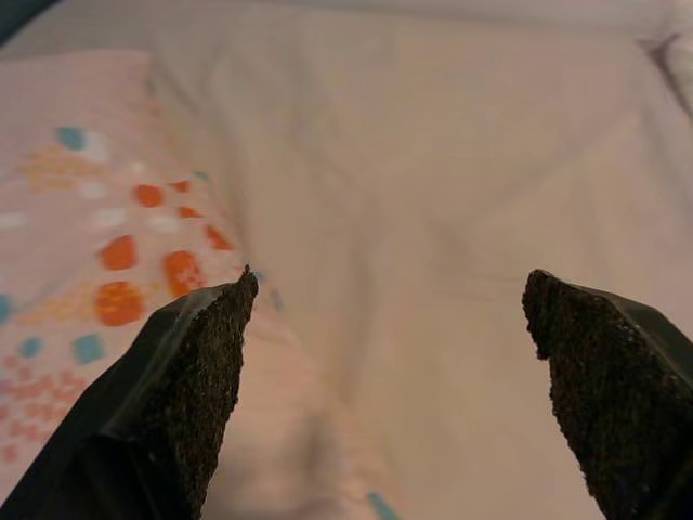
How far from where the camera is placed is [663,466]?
6.2 centimetres

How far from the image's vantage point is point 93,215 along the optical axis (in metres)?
0.340

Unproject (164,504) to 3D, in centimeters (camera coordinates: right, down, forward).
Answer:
(-2.6, 3.7, 6.5)

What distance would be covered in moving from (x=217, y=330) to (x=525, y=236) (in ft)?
1.560

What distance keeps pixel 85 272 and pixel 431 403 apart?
11.47 inches

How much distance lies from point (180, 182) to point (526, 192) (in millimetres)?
401

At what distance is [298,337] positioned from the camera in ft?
1.393

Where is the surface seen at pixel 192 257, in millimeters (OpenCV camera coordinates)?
(-121, 2, 352)

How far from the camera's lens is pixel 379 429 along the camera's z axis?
37.0cm

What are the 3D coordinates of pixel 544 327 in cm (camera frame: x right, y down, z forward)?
(4.6, 1.7, 10.2)

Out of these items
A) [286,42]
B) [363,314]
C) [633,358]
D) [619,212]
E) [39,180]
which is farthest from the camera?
[286,42]

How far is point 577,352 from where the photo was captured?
8.5 centimetres

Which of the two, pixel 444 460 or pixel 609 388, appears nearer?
pixel 609 388

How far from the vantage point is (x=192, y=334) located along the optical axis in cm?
7.4

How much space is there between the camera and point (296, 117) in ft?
2.104

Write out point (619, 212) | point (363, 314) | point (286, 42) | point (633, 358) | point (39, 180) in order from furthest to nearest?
point (286, 42)
point (619, 212)
point (363, 314)
point (39, 180)
point (633, 358)

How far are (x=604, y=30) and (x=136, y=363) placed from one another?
102.9cm

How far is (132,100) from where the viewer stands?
0.500 m

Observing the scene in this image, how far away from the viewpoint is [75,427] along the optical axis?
6.0 centimetres

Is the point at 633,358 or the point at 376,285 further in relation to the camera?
the point at 376,285

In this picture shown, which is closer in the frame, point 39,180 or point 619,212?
point 39,180

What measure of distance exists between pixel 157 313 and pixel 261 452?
0.765 feet

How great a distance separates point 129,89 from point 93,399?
53.7cm
